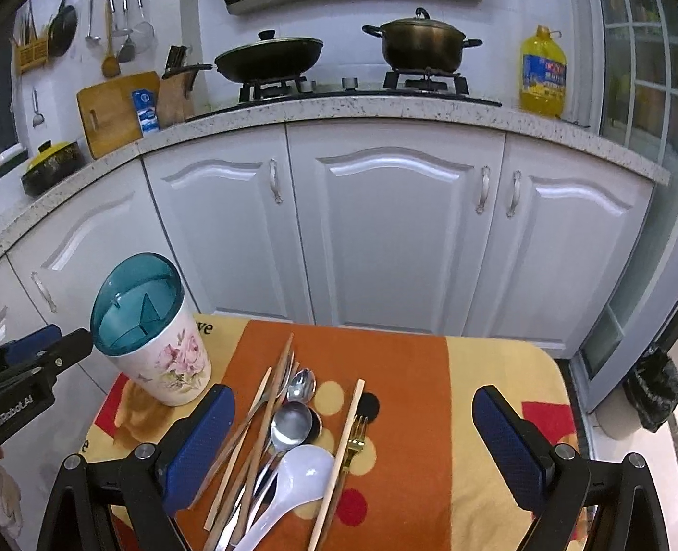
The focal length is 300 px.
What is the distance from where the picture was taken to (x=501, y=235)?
595 millimetres

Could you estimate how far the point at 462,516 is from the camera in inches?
6.86

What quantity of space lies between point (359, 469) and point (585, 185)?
68.8 centimetres

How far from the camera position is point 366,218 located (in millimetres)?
654

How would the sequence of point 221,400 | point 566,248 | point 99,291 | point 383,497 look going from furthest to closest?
1. point 566,248
2. point 99,291
3. point 383,497
4. point 221,400

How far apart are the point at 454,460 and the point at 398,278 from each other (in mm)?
540

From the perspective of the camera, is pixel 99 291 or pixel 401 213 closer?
pixel 99 291

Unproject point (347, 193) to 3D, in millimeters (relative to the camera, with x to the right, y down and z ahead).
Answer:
(17, -179, 627)

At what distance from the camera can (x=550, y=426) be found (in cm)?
22.5

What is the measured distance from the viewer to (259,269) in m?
0.82

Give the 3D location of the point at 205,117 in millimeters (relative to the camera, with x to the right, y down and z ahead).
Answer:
(-332, -402, 611)

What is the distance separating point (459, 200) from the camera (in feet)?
1.89

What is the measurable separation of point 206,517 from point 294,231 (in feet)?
2.04

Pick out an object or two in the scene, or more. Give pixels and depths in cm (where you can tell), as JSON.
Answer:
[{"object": "single chopstick", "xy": [333, 483], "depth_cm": 20.9}, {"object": "black bin bag", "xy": [654, 388]}, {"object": "gold fork", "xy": [354, 443], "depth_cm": 24.6}, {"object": "oil bottle", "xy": [542, 73]}, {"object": "white ladle spoon", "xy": [293, 482], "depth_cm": 21.1}]

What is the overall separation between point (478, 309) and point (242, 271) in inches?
26.64

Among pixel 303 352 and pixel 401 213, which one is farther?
pixel 401 213

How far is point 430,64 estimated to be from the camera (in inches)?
23.49

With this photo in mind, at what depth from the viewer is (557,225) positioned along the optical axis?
537 millimetres
